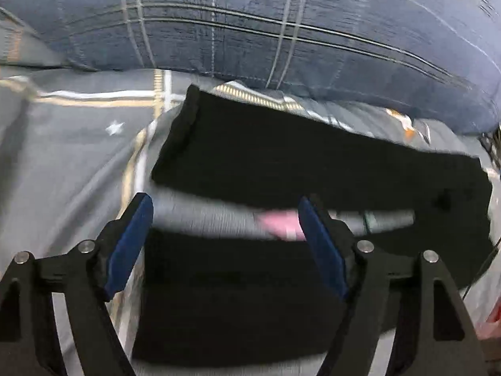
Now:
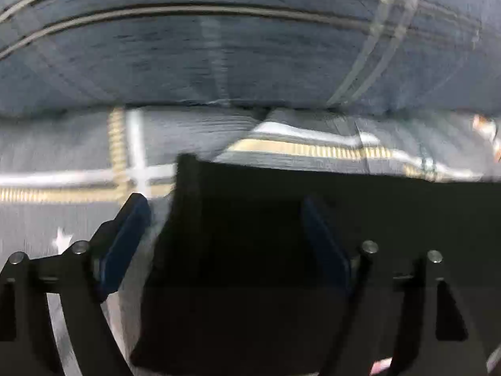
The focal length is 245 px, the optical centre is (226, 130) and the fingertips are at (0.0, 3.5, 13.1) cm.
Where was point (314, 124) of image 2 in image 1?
[258, 89]
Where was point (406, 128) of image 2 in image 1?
[321, 104]
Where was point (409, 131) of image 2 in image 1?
[323, 105]
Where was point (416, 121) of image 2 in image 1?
[329, 101]
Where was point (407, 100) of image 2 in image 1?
[318, 86]
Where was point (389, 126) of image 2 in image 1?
[307, 100]
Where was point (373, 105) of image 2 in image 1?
[297, 87]
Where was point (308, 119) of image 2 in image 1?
[255, 87]
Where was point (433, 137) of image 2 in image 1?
[342, 111]
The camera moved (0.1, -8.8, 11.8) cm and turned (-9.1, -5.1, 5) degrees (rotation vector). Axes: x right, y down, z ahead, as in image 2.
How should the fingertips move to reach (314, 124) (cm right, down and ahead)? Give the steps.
Same point in image 1: (258, 89)
Lens distortion: small
Corrected for the turn = (258, 89) rotated by (9.1, 5.1, -5) degrees = (277, 43)
Disparity in y = 43 − 124 = -81 px
Pixels from centre = 43 − 130 = -87 px
Depth = (focal length × move down − pixels from centre × move ahead) / disparity = (245 × (-8.8) − (-87) × 11.8) / (-81) = (-2156 − (-1026.6)) / (-81) = -1129.4 / (-81) = 13.9 cm
Right of the camera ≈ 5.3 cm
Down from the camera ≈ -0.4 cm
Offset = (right, down, depth) − fingertips = (5.3, -0.4, 13.9) − (0.0, 3.5, 13.1) = (5.3, -3.9, 0.8) cm
Would the fingertips close on that exact spot? no
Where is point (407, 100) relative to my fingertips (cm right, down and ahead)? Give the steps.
Same point in image 1: (318, 86)
Lens distortion: noticeable, but triangulation still works here
Corrected for the turn = (318, 86) rotated by (9.1, 5.1, -5) degrees = (342, 32)
Disparity in y = 32 − 100 = -68 px
Pixels from centre = 32 − 130 = -98 px
Depth = (focal length × move down − pixels from centre × move ahead) / disparity = (245 × (-8.8) − (-98) × 11.8) / (-68) = (-2156 − (-1156.4)) / (-68) = -999.6 / (-68) = 14.7 cm
Right of the camera ≈ 13.7 cm
Down from the camera ≈ -2.3 cm
Offset = (right, down, depth) − fingertips = (13.7, -2.3, 14.7) − (0.0, 3.5, 13.1) = (13.7, -5.8, 1.6) cm
Would the fingertips close on that exact spot? no
